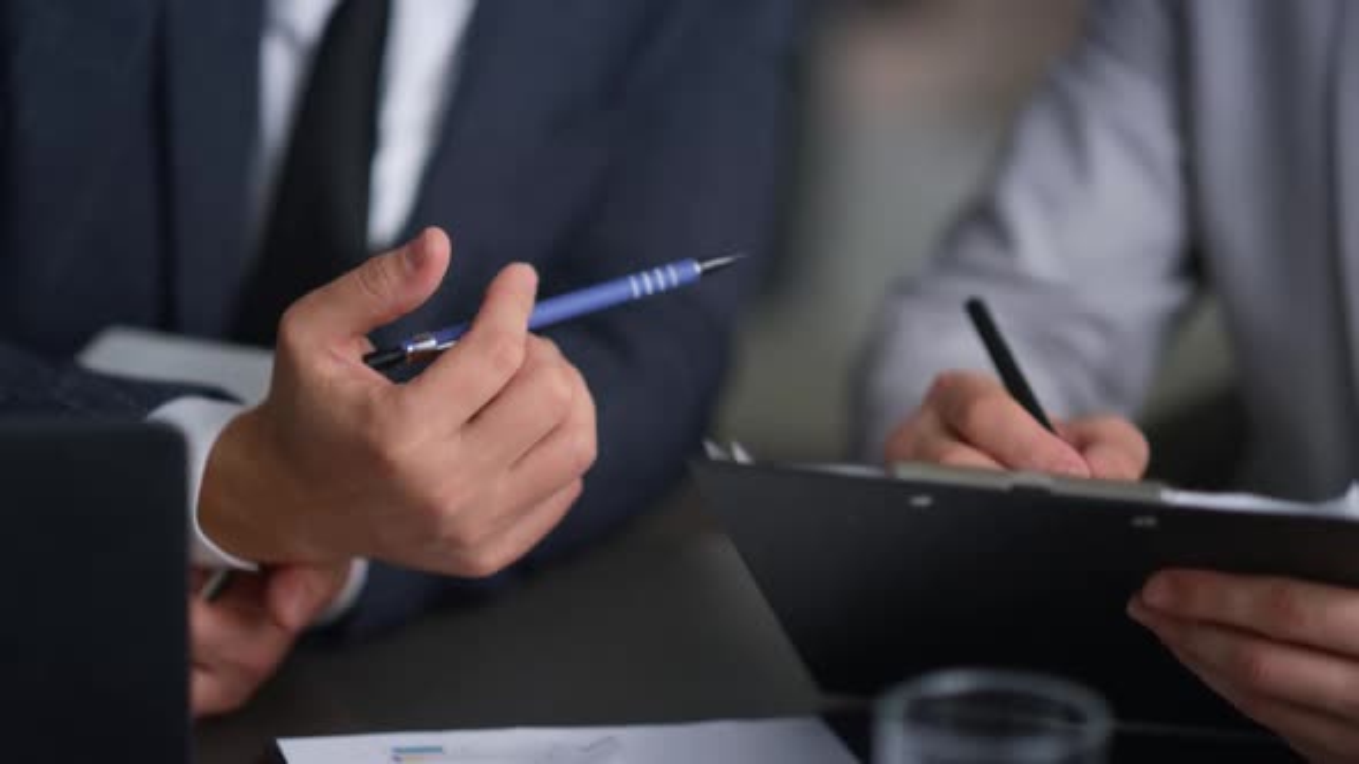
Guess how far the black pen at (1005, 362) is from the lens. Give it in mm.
957

